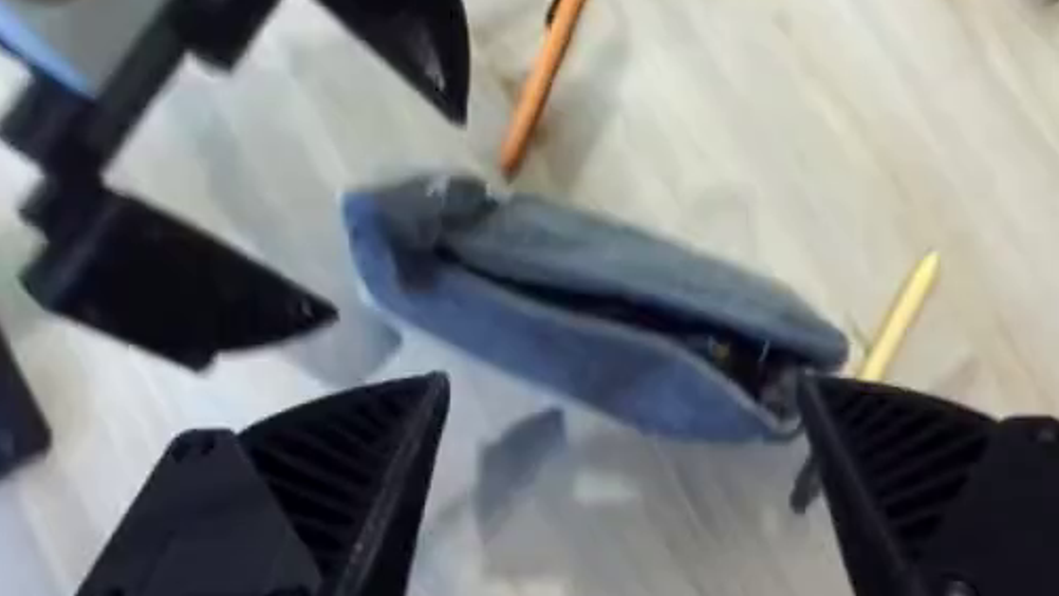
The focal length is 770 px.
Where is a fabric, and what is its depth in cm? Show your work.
Location: (633, 324)
Endpoints: (554, 390), (616, 225)
Size in the image = sqrt((616 - 554)^2 + (390 - 225)^2) = 176 px
True size ≈ 7.9 cm
Depth = focal length * true size / size in the image = 770 * 7.9 / 176 = 34.6 cm
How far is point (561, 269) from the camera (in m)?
0.305
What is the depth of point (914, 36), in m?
0.406
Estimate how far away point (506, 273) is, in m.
0.309
